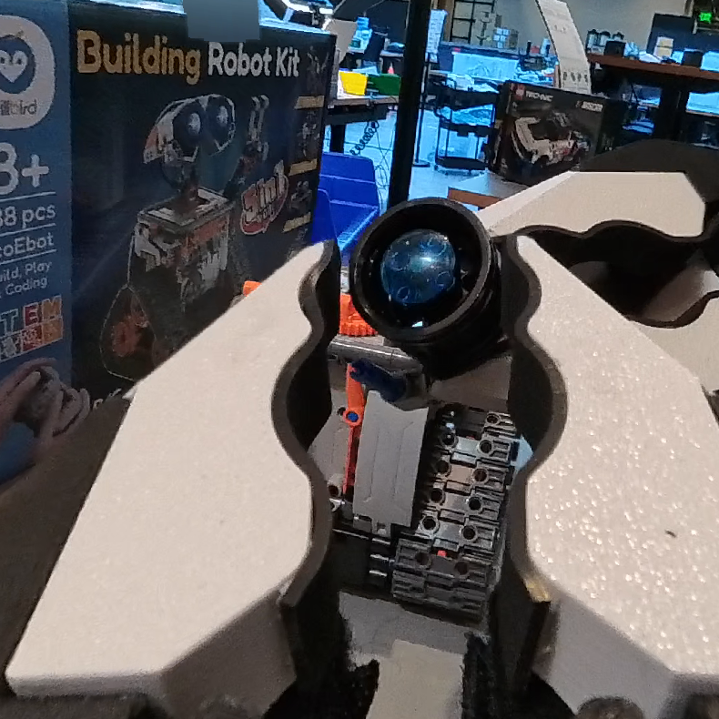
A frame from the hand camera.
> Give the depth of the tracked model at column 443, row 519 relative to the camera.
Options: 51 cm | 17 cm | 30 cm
30 cm
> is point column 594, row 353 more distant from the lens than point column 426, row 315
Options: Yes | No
No
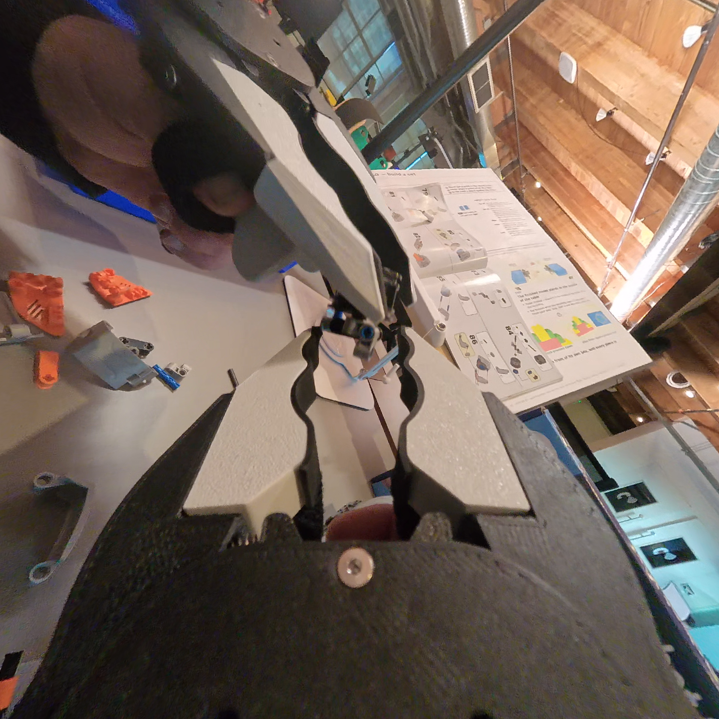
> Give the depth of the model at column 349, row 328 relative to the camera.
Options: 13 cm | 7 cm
13 cm
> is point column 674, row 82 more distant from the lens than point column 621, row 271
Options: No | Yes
No
